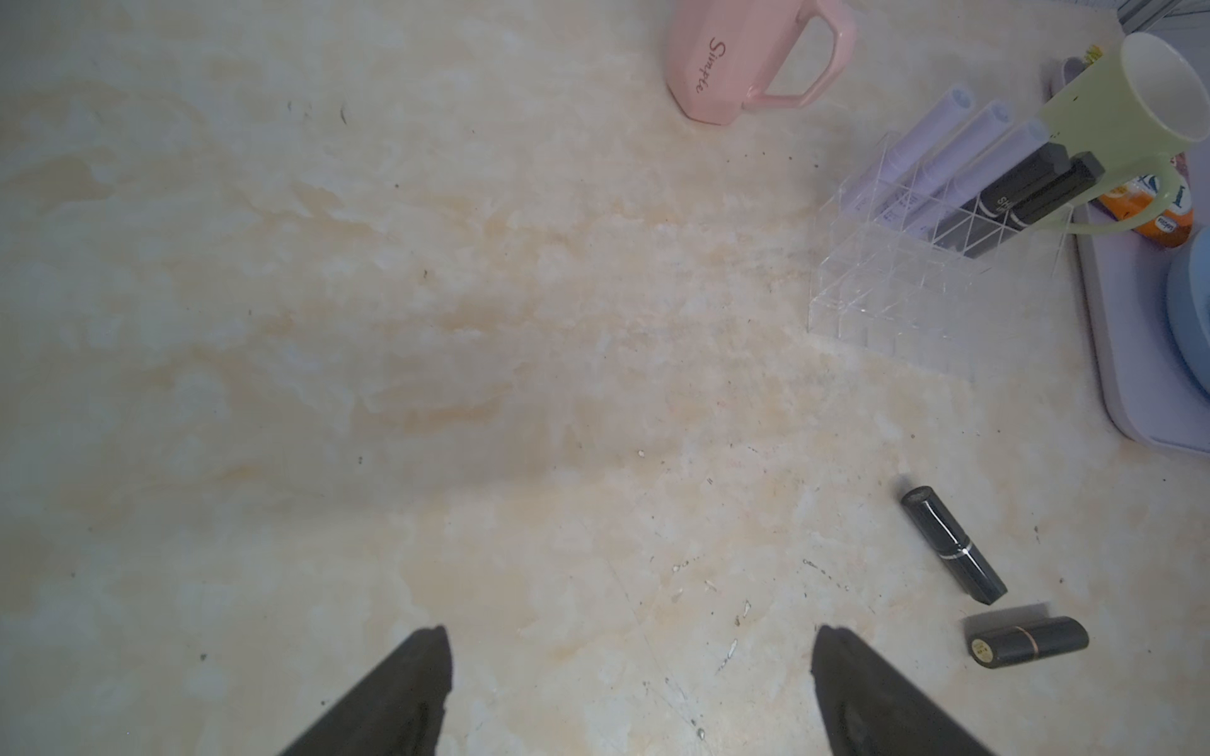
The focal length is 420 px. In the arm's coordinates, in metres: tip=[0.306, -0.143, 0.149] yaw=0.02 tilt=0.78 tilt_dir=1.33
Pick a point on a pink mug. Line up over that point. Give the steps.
Pink mug: at (733, 40)
Spot straight below the gripper: (555, 578)
Offset right in the picture ~ 0.086 m
Offset up in the picture ~ 0.284 m
Picture right, in the arm's axes = (cos(yaw), sin(yaw)) = (cos(0.02), sin(0.02)) = (1.000, 0.020)
Picture up, in the arm's axes = (-sin(yaw), cos(yaw)) = (-0.020, 1.000)
Move = offset right * picture right + offset up * picture up = 0.086 * (1.000, 0.020) + 0.284 * (-0.020, 1.000) = (0.080, 0.286) m
Goal = tip + move = (0.306, -0.143) + (0.080, 0.286) = (0.386, 0.143) m
Distance to move = sqrt(0.080**2 + 0.286**2) = 0.297 m
Already lined up (within 0.02 m)? 0.297 >= 0.02, so no
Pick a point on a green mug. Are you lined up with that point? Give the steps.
Green mug: at (1106, 124)
Spot straight below the gripper: (555, 578)
Offset right in the picture ~ 0.339 m
Offset up in the picture ~ 0.264 m
Picture right, in the arm's axes = (cos(yaw), sin(yaw)) = (cos(0.02), sin(0.02)) = (1.000, 0.020)
Picture up, in the arm's axes = (-sin(yaw), cos(yaw)) = (-0.020, 1.000)
Move = offset right * picture right + offset up * picture up = 0.339 * (1.000, 0.020) + 0.264 * (-0.020, 1.000) = (0.334, 0.271) m
Goal = tip + move = (0.306, -0.143) + (0.334, 0.271) = (0.640, 0.128) m
Distance to move = sqrt(0.334**2 + 0.271**2) = 0.430 m
Lined up (within 0.02 m)? 0.430 >= 0.02, so no
